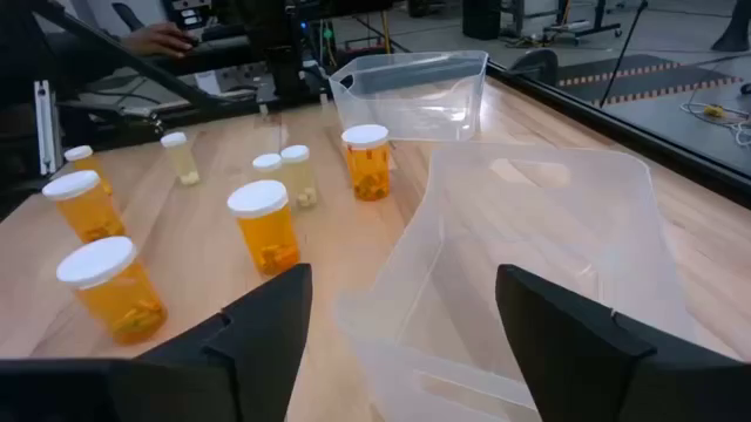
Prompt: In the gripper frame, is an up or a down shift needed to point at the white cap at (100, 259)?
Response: down

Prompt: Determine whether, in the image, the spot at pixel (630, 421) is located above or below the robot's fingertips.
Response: below

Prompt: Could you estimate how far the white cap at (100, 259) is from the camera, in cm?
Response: roughly 24.1cm

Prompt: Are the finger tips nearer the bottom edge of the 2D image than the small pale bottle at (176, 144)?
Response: yes

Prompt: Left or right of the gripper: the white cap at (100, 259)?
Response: left

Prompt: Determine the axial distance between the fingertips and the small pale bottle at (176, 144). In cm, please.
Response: roughly 34.7cm

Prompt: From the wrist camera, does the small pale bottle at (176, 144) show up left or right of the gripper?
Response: left

